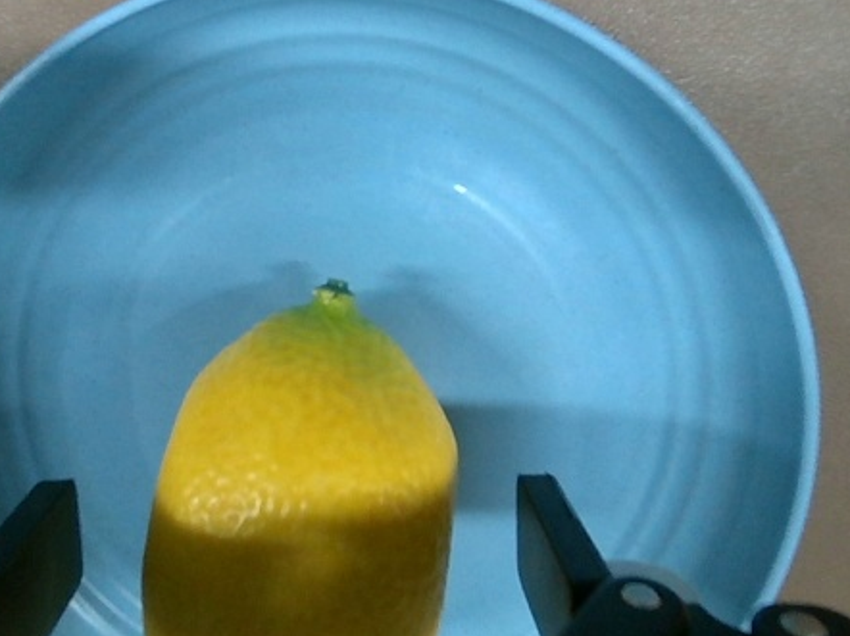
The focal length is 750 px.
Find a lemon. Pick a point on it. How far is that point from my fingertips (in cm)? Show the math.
Where the fingertips would meet: at (299, 487), depth ≈ 16.4 cm
Lemon: at (308, 481), depth ≈ 12.4 cm
Ahead = object depth - fingertip depth = 12.4 - 16.4 = -4.0 cm
Right of the fingertips ≈ 0.4 cm
Down from the fingertips ≈ -1.5 cm
Total distance = sqrt(ahead^2 + right^2 + down^2) = sqrt((-4.0)^2 + 0.4^2 + (-1.5)^2) = 4.3 cm
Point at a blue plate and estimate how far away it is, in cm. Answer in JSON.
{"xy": [345, 120], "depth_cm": 16.4}
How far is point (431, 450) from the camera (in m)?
0.14
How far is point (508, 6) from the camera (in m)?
0.14
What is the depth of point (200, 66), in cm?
15.8
